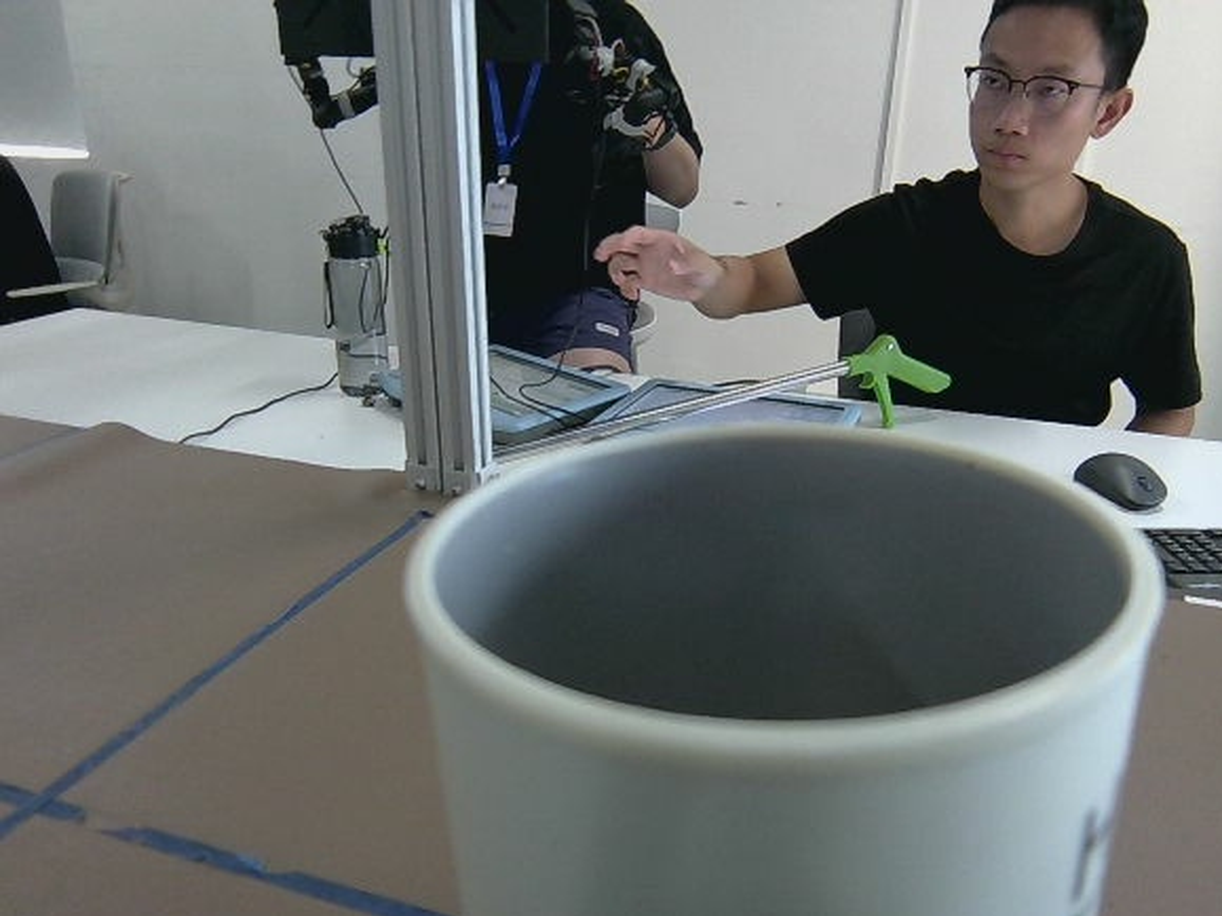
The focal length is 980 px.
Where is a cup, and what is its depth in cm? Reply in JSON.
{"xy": [786, 691], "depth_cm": 15.7}
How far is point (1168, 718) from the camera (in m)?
0.541
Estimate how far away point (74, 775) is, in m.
0.474
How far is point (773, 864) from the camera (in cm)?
8.2
